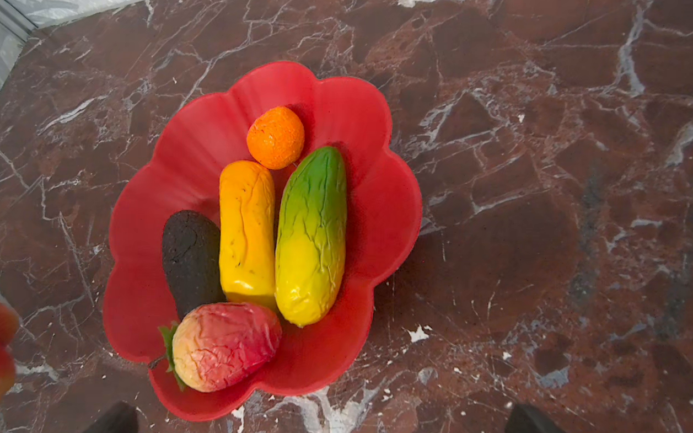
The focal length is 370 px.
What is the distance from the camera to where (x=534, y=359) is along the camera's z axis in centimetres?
23.0

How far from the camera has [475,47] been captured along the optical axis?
32.1 centimetres

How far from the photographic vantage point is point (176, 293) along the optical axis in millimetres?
267

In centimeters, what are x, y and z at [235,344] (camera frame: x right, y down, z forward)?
(-6.8, 7.1, 22.1)

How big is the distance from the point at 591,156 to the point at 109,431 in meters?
0.29

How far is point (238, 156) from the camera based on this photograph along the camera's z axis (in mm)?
339

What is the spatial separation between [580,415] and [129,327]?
0.29 m

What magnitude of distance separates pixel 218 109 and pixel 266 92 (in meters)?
0.05

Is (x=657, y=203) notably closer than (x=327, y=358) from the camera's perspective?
No

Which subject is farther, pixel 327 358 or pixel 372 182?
pixel 372 182

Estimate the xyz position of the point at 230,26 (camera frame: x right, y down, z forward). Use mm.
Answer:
(-142, -215, 437)

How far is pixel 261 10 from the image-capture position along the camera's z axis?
430mm

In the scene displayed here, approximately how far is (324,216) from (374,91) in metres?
0.09

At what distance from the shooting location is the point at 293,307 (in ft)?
0.78

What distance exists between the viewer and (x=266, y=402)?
26.5 cm

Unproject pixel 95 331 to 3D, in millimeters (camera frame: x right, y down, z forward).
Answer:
(-235, 100, 332)

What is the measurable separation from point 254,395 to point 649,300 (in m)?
0.25

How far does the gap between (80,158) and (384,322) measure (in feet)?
1.38

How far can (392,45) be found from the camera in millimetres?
350

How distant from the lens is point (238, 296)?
25.4 cm
